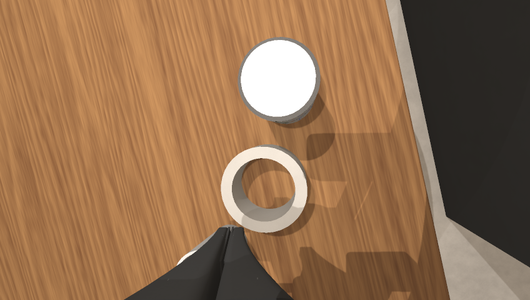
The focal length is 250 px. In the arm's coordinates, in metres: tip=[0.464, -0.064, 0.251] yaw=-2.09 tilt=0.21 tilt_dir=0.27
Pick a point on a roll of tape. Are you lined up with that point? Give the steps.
Roll of tape: at (255, 212)
Where the gripper would land: (272, 175)
Error right in the picture ≈ -0.019 m
Error up in the picture ≈ -0.045 m
Picture right, in the arm's axes = (cos(yaw), sin(yaw)) = (cos(-2.09), sin(-2.09)) = (-0.496, -0.868)
Picture up, in the arm's axes = (-sin(yaw), cos(yaw)) = (0.868, -0.496)
Move = error right * picture right + error up * picture up = -0.019 * (-0.496, -0.868) + (-0.045) * (0.868, -0.496) = (-0.030, 0.039) m
New position = tip + move = (0.464, -0.064) + (-0.030, 0.039) = (0.434, -0.025) m
Length of the move = sqrt((-0.030)^2 + 0.039^2) = 0.049 m
Lined up (within 0.02 m)? 0.049 >= 0.02, so no
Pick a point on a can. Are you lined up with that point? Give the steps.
Can: at (279, 80)
Where the gripper would land: (272, 175)
Error right in the picture ≈ 0.021 m
Error up in the picture ≈ 0.104 m
Picture right, in the arm's axes = (cos(yaw), sin(yaw)) = (cos(-2.09), sin(-2.09)) = (-0.496, -0.868)
Picture up, in the arm's axes = (-sin(yaw), cos(yaw)) = (0.868, -0.496)
Move = error right * picture right + error up * picture up = 0.021 * (-0.496, -0.868) + 0.104 * (0.868, -0.496) = (0.080, -0.070) m
New position = tip + move = (0.464, -0.064) + (0.080, -0.070) = (0.544, -0.134) m
Length of the move = sqrt(0.080^2 + (-0.070)^2) = 0.106 m
Lined up (within 0.02 m)? 0.106 >= 0.02, so no
